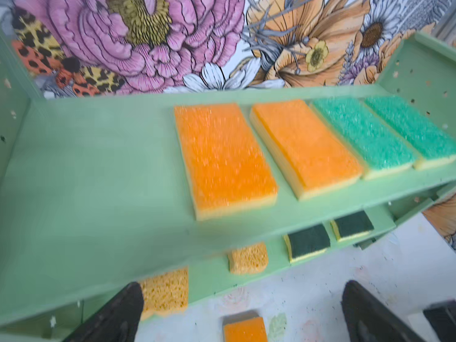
Q1. Dragging a cursor across the photo from the left edge to the right edge, which would it pass first, the orange-topped sponge at (231, 180) or the green-topped sponge at (439, 149)?
A1. the orange-topped sponge

Q2. If a vertical line is drawn on the image halfway between the green-topped sponge at (439, 149) and the orange-topped sponge at (231, 180), is the orange-topped sponge at (231, 180) to its right or left?
A2. left

